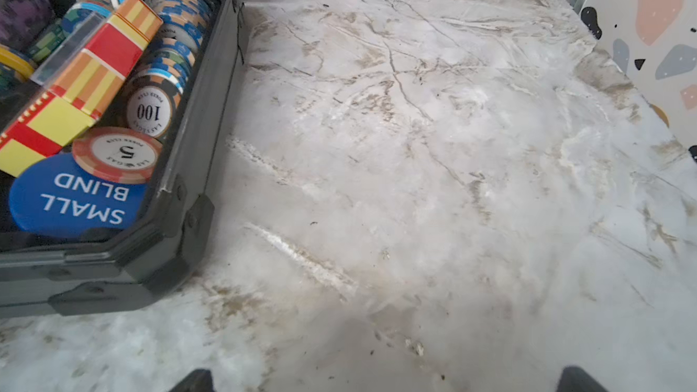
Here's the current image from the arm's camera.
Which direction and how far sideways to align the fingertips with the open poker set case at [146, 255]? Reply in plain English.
The left-right offset of the open poker set case at [146, 255] with respect to the end effector is 3.6 in to the left.
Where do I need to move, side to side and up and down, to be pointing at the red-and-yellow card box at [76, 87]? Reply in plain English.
For a straight-on approach to the red-and-yellow card box at [76, 87], shift the end effector 5.5 in to the left and 2.1 in up.
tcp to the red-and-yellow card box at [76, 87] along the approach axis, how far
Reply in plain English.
Moving straight along its axis, the tool tip reaches the level of the red-and-yellow card box at [76, 87] after 3.7 in.
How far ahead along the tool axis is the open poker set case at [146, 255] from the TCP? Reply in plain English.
The gripper's remaining advance to be level with the open poker set case at [146, 255] is 1.7 in.
